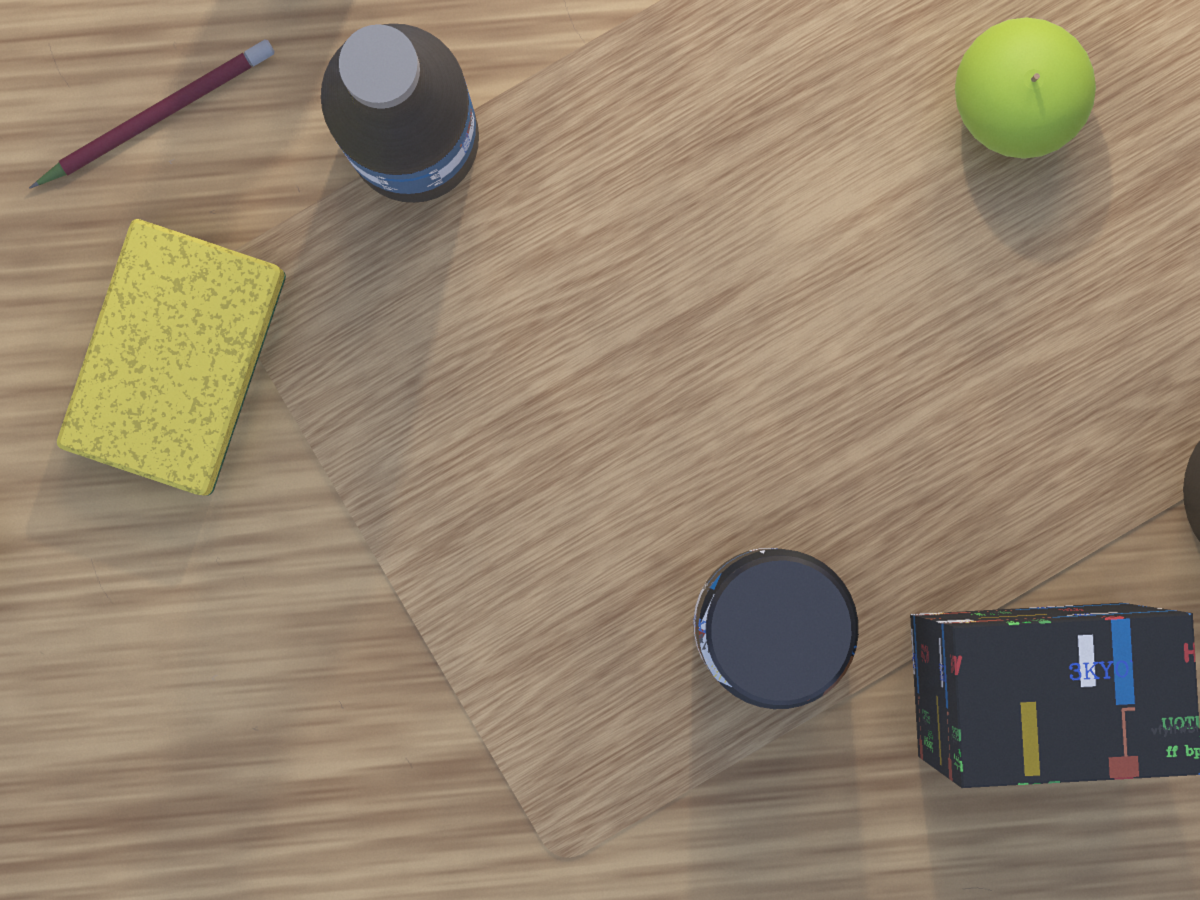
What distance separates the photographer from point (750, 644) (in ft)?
4.445

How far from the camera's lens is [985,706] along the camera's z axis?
127.9cm

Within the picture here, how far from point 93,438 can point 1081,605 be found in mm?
447

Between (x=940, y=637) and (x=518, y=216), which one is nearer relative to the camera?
(x=940, y=637)

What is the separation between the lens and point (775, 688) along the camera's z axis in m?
1.354

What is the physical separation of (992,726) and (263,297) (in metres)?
0.383

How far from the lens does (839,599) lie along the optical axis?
53.36 inches

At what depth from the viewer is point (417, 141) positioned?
1.304m

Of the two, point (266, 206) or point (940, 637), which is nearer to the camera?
point (940, 637)

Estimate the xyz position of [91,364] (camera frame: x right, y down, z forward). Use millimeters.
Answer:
(-225, -38, 1428)

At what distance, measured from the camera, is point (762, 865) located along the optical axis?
57.26 inches

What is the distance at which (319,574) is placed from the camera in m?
1.457

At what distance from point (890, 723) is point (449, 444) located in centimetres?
23.6

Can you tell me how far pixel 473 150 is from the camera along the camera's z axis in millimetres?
1434

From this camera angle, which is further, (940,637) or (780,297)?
(780,297)

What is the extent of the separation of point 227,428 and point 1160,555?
1.390ft

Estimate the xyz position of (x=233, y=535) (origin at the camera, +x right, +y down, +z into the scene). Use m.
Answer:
(-0.166, 0.039, 1.458)
